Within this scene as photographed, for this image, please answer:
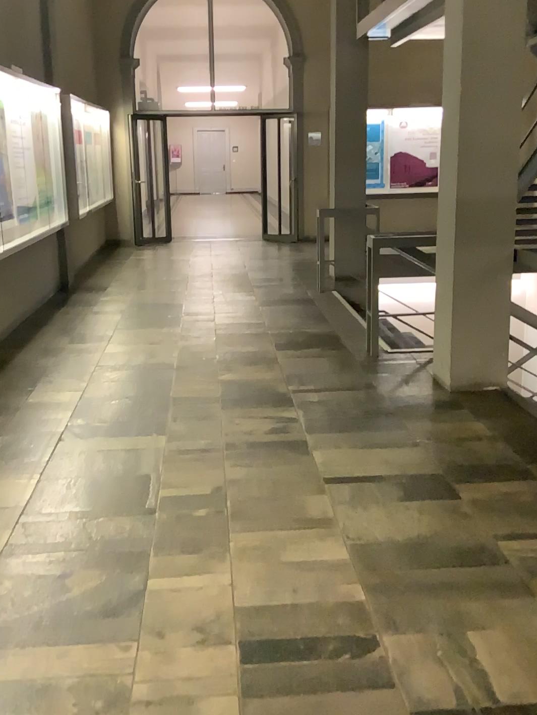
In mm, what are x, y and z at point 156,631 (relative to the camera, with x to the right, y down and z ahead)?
(-358, 875, 2604)

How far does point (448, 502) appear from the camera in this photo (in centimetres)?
351

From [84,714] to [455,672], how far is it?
1053 mm

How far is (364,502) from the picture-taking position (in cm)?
353

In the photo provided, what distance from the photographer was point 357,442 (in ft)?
13.9

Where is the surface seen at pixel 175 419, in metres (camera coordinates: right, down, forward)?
(-0.53, 0.36, 4.61)

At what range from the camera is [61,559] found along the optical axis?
305 cm

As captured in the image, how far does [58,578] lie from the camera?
292 cm

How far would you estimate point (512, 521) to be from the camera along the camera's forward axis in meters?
3.33

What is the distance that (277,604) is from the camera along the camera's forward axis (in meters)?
2.74

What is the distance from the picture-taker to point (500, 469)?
3875 mm

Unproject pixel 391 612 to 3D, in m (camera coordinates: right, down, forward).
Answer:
(0.40, 0.84, 2.69)

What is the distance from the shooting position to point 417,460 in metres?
3.97

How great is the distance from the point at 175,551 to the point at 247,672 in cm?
79
